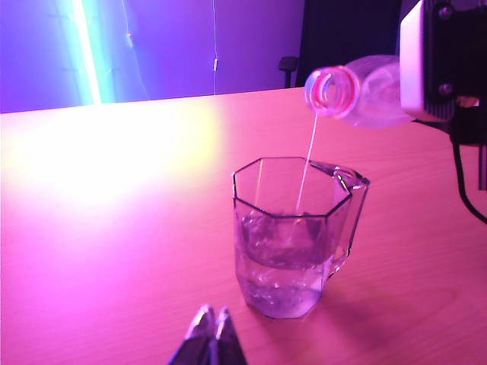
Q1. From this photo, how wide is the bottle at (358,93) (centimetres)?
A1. I'd estimate 6.0 centimetres.

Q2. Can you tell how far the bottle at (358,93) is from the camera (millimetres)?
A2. I'd estimate 232 millimetres.

